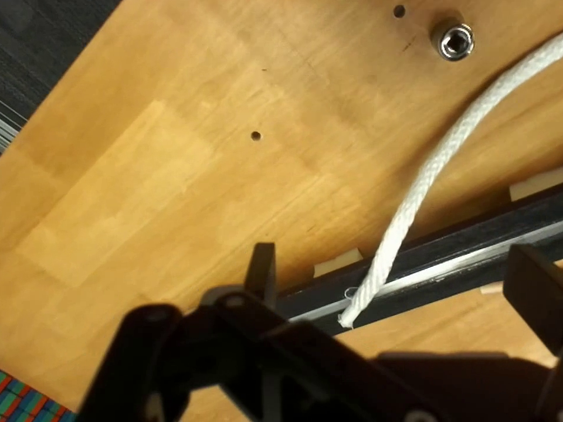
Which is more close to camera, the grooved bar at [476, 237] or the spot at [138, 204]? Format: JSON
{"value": "grooved bar at [476, 237]"}
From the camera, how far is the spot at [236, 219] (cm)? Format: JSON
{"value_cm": 45.2}
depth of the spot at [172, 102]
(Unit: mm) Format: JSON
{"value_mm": 396}
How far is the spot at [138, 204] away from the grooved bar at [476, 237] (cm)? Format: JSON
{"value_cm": 33.2}
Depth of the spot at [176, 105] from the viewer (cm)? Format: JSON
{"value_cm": 39.7}
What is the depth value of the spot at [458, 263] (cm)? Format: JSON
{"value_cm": 37.8}
